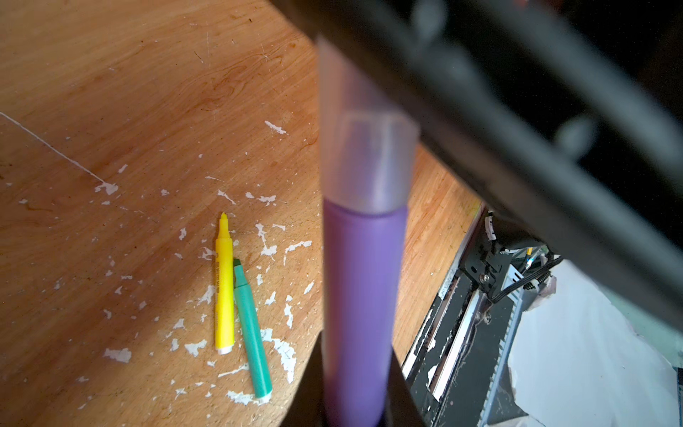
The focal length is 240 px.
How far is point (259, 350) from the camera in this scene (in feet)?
0.743

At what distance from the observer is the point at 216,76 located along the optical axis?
29.8 centimetres

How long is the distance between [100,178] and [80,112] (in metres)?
0.069

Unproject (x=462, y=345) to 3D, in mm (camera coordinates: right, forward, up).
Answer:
(150, 312, -171)

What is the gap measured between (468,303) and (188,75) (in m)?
0.457

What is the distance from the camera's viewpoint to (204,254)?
0.791 feet

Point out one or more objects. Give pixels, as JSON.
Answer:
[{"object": "frosted clear cap", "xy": [369, 163]}]

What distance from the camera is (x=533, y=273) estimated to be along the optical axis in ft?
1.227

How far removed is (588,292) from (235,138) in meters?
0.617

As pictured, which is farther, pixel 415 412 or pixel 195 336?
pixel 195 336

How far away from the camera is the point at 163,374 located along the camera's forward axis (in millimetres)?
206

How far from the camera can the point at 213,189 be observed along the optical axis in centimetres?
26.1

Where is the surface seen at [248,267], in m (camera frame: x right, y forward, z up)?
(-0.104, 0.252, -0.061)

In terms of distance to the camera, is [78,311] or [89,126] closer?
[78,311]

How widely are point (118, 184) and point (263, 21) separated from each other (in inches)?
10.83

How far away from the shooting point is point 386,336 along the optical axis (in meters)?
0.053

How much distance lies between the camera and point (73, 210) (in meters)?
0.216

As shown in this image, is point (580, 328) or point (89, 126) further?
point (580, 328)
